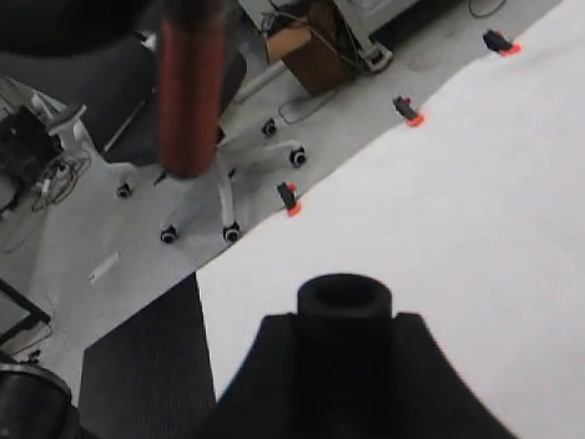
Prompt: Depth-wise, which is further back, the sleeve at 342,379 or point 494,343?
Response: My answer is point 494,343.

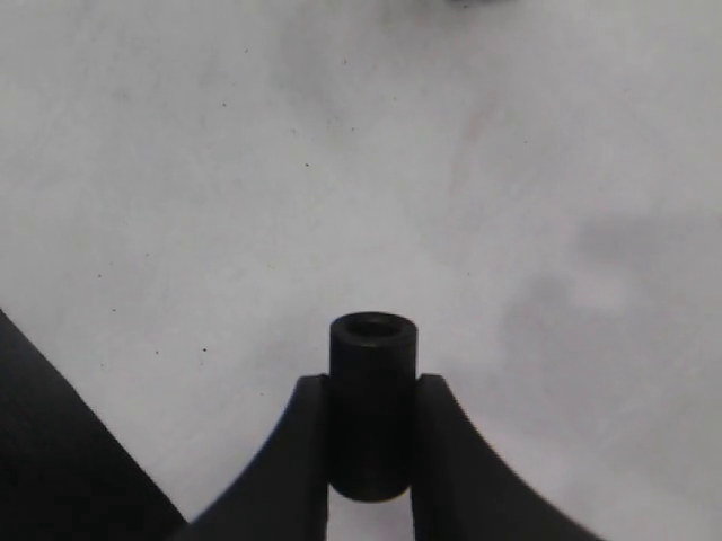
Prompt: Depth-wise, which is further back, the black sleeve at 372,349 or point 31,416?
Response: My answer is point 31,416.

